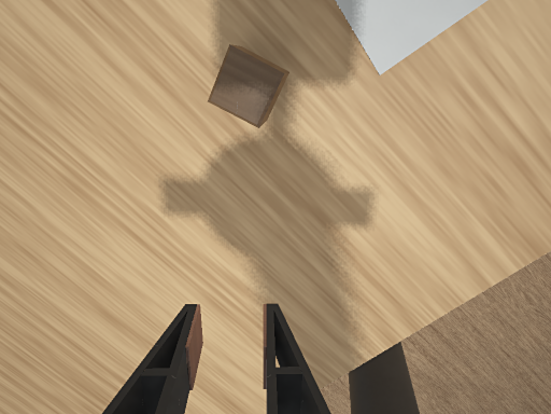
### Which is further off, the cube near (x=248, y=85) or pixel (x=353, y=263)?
Pixel (x=353, y=263).

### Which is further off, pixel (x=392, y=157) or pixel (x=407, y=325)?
Pixel (x=407, y=325).

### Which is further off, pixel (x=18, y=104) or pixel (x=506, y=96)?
Pixel (x=18, y=104).

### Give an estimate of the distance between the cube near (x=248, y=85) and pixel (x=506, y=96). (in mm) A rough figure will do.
Approx. 129 millimetres.

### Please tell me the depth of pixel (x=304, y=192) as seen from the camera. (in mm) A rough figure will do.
Approx. 211 millimetres.

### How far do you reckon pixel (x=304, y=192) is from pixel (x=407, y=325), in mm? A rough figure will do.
Approx. 115 millimetres.

